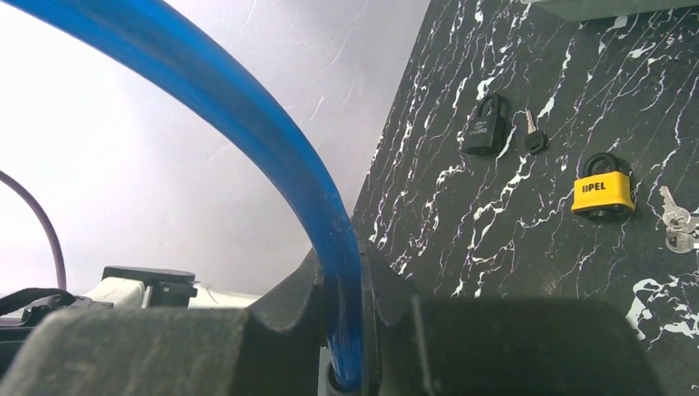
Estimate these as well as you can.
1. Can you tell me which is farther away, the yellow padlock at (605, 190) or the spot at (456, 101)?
The spot at (456, 101) is farther.
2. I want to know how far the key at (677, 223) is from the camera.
It's about 30.6 cm away.
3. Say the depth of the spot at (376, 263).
It's roughly 11.3 cm from the lens.
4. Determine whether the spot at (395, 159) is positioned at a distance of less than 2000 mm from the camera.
yes
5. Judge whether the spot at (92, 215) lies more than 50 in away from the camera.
no
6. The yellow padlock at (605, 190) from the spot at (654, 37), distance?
Estimated: 16.4 cm.
